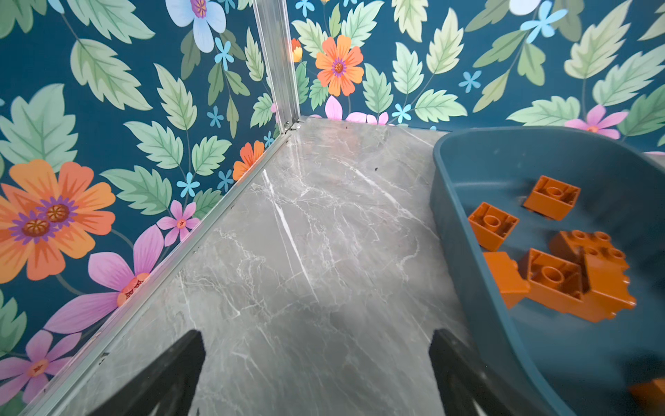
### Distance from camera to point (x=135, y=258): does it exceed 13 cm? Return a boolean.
true

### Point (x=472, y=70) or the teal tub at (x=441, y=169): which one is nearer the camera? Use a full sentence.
Comparing point (x=472, y=70) with the teal tub at (x=441, y=169), the nearer to the camera is the teal tub at (x=441, y=169).

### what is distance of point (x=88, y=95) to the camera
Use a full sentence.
The estimated depth of point (x=88, y=95) from the camera is 21.1 cm.

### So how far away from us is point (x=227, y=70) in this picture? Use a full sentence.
The photo places point (x=227, y=70) at a depth of 34.0 cm.

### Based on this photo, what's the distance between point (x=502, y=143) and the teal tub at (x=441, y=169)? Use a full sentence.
A straight line from point (x=502, y=143) to the teal tub at (x=441, y=169) would be 9.6 cm long.

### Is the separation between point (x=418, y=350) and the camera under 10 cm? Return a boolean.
false

